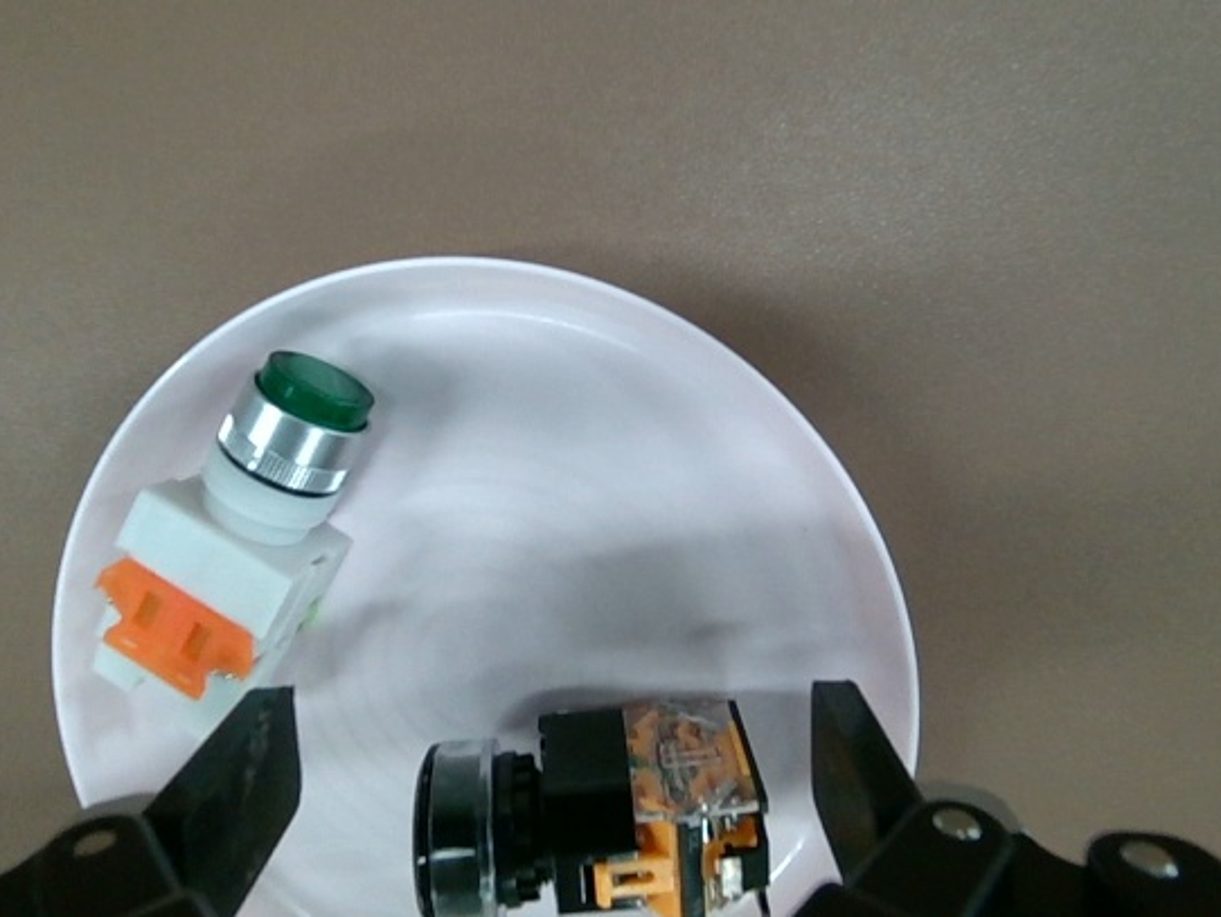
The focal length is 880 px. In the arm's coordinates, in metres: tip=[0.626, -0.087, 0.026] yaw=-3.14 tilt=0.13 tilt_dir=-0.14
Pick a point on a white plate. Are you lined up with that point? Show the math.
White plate: pixel (593, 514)
Where the gripper would land: (579, 634)
Error right in the image ≈ 0.004 m
Error up in the image ≈ 0.028 m
Image right, in the arm's axes = (cos(yaw), sin(yaw)) = (cos(-3.14), sin(-3.14)) = (-1.000, -0.002)
Image up, in the arm's axes = (-sin(yaw), cos(yaw)) = (0.002, -1.000)
Move = error right × image right + error up × image up = 0.004 × (-1.000, -0.002) + 0.028 × (0.002, -1.000) = (-0.004, -0.028) m
Goal = tip + move = (0.626, -0.087) + (-0.004, -0.028) = (0.622, -0.115) m
Distance to move = √((-0.004)² + (-0.028)²) = 0.028 m
Lined up (within 0.02 m)? 0.028 ≥ 0.02, so no
